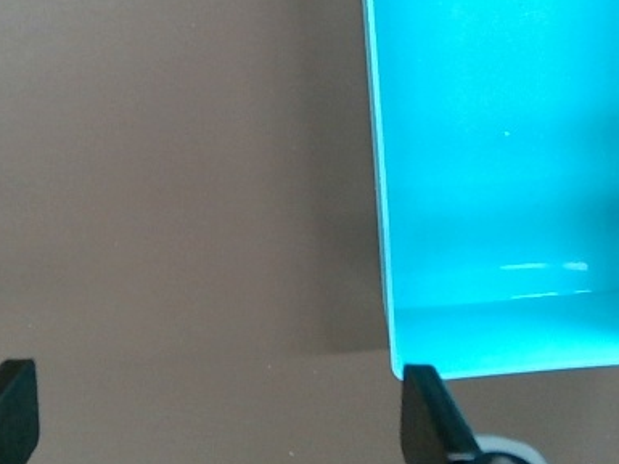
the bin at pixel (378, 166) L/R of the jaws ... Right.
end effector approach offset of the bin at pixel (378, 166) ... 27.6cm.
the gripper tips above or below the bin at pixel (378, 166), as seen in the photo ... Below.
